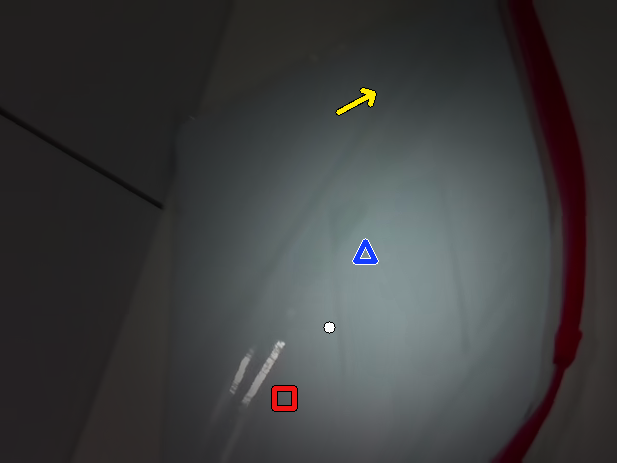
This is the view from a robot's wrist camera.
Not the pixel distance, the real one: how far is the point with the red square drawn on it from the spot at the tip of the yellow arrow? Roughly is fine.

17 centimeters

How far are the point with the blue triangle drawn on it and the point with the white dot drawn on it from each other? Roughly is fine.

4 centimeters

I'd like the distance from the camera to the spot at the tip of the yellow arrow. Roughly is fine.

32 centimeters

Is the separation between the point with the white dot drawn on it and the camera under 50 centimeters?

Yes

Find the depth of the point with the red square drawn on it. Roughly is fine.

28 centimeters

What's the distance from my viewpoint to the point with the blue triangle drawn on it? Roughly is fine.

28 centimeters

